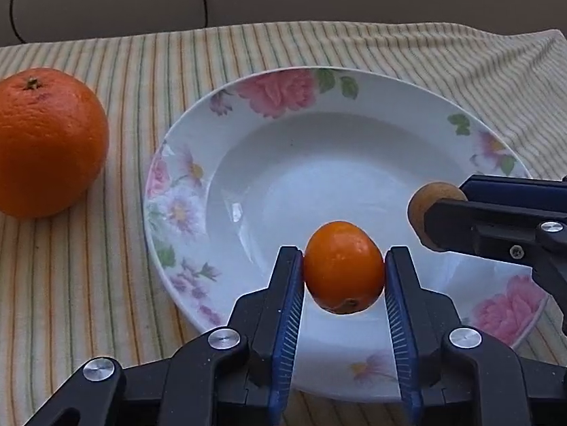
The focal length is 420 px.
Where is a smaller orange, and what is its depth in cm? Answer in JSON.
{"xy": [342, 263], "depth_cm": 11.3}
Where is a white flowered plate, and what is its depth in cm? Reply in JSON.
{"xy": [278, 155], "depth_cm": 20.8}
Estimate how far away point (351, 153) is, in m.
0.224
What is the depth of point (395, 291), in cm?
9.8
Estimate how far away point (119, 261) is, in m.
0.158
